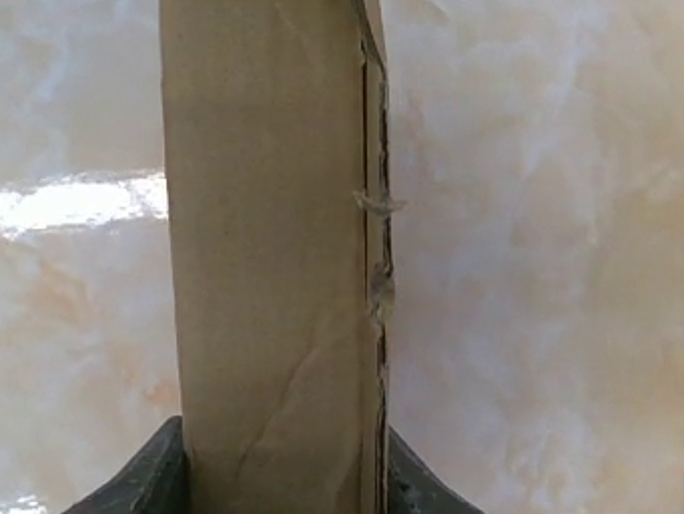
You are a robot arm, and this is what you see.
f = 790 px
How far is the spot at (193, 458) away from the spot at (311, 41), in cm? 6.4cm
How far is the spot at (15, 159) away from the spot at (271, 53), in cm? 16.2cm
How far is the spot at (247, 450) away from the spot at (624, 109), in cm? 21.4cm
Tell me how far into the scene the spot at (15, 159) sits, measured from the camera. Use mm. 247mm
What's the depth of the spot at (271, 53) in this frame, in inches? 4.5in
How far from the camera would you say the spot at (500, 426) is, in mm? 275mm
